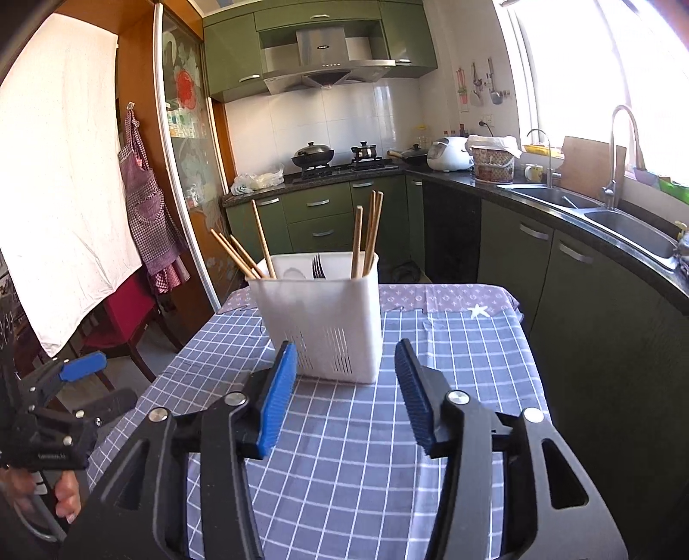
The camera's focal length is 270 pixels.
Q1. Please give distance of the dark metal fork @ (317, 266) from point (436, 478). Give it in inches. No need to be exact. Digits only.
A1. 11

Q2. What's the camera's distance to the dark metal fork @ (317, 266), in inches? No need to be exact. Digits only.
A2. 12

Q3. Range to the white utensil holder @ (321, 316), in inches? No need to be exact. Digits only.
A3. 11

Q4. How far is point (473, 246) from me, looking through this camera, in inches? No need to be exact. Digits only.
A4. 43

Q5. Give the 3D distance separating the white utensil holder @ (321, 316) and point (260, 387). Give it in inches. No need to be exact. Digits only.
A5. 8

